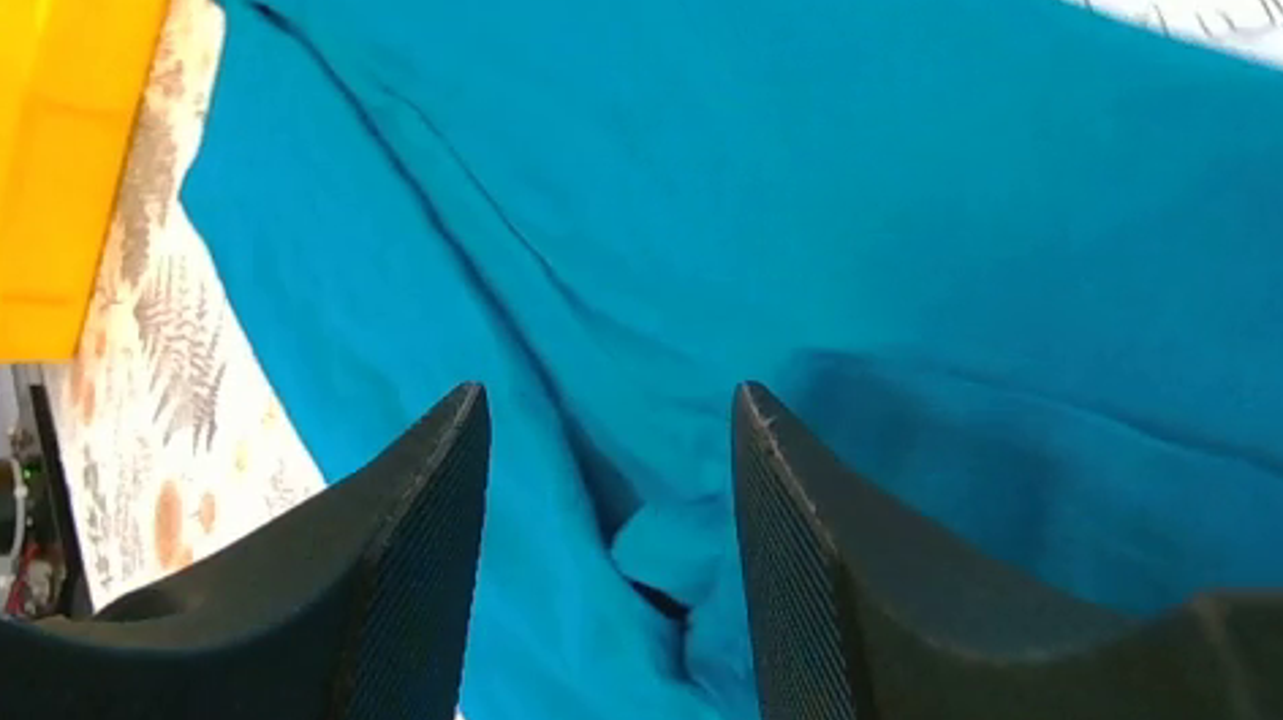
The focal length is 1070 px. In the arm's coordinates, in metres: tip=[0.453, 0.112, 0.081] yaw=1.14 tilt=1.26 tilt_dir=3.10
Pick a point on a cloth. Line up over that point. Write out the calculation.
Cloth: at (591, 126)
Spot straight below the gripper: (878, 422)
Error right in the picture ~ -0.077 m
Error up in the picture ~ 0.075 m
Picture right, in the arm's axes = (cos(yaw), sin(yaw)) = (cos(1.14), sin(1.14)) = (0.418, 0.909)
Picture up, in the arm's axes = (-sin(yaw), cos(yaw)) = (-0.909, 0.418)
Move = error right * picture right + error up * picture up = -0.077 * (0.418, 0.909) + 0.075 * (-0.909, 0.418) = (-0.100, -0.039) m
Target = tip + move = (0.453, 0.112) + (-0.100, -0.039) = (0.353, 0.073) m
Length of the move = sqrt((-0.100)**2 + (-0.039)**2) = 0.107 m
Lined up already (within 0.02 m)? 0.107 >= 0.02, so no
